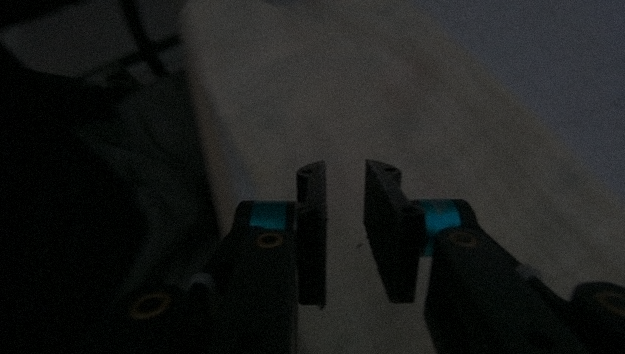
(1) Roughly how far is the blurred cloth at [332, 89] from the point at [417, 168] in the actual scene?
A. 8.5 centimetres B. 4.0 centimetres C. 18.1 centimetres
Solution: A
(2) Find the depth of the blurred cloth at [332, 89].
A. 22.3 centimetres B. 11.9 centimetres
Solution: A
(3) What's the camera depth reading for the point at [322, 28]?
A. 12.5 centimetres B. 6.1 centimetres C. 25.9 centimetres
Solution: C
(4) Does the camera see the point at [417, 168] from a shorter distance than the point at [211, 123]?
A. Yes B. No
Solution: A
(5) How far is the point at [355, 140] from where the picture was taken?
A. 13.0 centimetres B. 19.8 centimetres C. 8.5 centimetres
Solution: B
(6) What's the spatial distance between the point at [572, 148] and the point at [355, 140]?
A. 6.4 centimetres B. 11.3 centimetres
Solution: B
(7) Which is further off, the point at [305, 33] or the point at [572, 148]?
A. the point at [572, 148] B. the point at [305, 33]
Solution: B
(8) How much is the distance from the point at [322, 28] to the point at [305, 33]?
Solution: 1.4 centimetres
